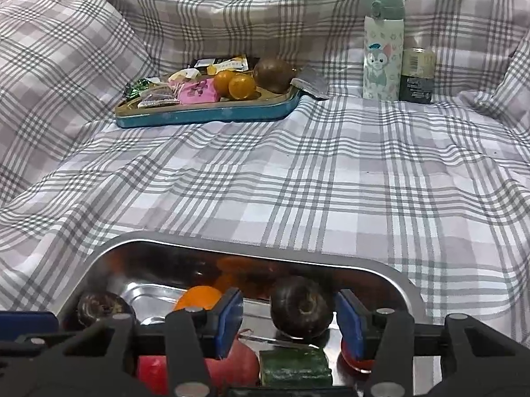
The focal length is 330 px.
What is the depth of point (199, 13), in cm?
51.1
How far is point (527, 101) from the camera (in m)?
0.399
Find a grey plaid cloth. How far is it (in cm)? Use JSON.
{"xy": [500, 192], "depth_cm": 28.8}
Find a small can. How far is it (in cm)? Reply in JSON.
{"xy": [418, 61], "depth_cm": 47.6}
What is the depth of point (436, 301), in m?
0.218
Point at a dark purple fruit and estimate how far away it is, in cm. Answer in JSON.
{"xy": [301, 309], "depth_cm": 21.1}
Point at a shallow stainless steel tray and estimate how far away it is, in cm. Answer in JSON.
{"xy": [148, 269], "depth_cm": 25.6}
